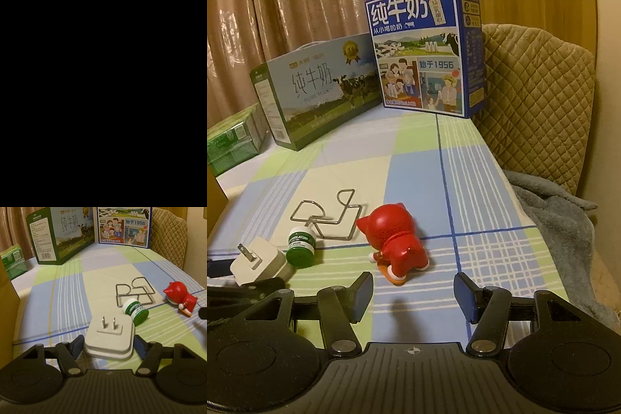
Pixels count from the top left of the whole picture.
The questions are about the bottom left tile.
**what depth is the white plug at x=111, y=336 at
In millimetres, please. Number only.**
136

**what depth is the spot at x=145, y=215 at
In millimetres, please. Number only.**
323

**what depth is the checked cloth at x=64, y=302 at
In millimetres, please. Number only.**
230

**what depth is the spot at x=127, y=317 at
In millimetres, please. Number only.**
156

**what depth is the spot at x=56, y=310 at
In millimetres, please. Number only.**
216

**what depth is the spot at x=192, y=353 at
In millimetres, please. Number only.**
66

